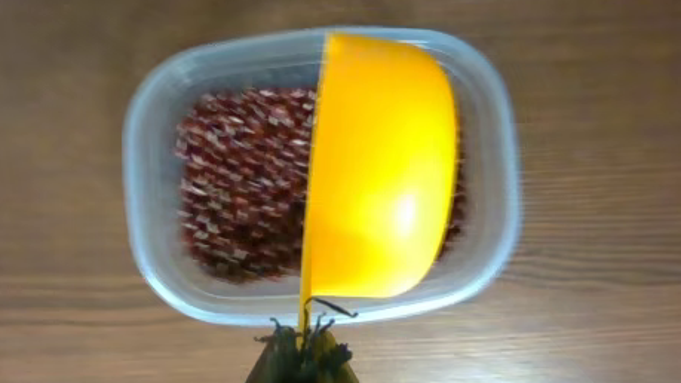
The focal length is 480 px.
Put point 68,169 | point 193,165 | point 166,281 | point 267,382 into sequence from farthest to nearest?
point 68,169 > point 193,165 > point 166,281 > point 267,382

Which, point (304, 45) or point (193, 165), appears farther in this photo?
point (193, 165)

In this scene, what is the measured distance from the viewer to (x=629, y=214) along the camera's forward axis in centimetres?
28.3

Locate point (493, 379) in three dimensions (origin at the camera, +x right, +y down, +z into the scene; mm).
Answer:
(85, 105, 278)

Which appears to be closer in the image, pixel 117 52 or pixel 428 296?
pixel 428 296

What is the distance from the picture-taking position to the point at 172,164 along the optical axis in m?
0.21

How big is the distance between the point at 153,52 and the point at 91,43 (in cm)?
3.6

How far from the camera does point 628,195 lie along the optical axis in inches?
11.15

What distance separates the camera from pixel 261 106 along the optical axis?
0.23m

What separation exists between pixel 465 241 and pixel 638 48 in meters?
0.17

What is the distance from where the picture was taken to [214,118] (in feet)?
0.73

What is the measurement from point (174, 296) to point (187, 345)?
86 mm

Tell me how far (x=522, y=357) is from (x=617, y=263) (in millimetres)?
75

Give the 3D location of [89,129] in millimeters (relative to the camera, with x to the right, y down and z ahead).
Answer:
(-141, -35, 261)

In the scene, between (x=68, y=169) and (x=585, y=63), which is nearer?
(x=68, y=169)

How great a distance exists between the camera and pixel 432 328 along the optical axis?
27.5 cm

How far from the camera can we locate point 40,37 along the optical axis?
258 millimetres

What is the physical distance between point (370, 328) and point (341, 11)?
17.9 cm

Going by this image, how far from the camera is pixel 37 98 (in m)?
0.26

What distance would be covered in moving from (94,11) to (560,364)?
33.0 centimetres

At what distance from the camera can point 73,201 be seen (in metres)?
0.26

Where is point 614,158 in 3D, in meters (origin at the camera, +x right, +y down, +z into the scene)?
(0.155, -0.019, 0.283)

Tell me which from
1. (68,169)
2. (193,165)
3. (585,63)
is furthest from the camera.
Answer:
(585,63)
